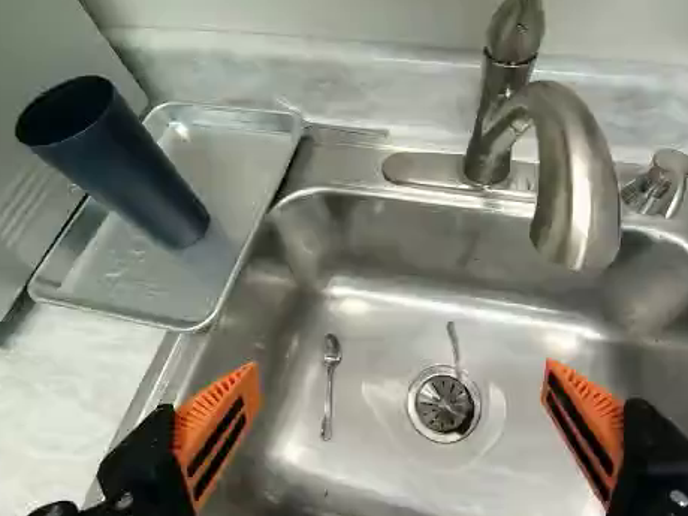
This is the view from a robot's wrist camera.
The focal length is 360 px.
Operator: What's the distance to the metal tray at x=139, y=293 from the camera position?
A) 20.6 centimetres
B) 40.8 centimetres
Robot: B
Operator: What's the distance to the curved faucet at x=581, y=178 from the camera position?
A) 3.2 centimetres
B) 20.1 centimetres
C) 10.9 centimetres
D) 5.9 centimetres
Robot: B
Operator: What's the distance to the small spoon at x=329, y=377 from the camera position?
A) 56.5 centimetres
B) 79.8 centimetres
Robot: A
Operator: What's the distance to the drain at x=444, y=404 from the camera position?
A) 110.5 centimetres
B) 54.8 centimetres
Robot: B
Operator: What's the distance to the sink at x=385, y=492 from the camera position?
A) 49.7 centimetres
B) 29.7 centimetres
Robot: A
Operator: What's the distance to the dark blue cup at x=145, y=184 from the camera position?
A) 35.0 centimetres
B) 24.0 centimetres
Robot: A
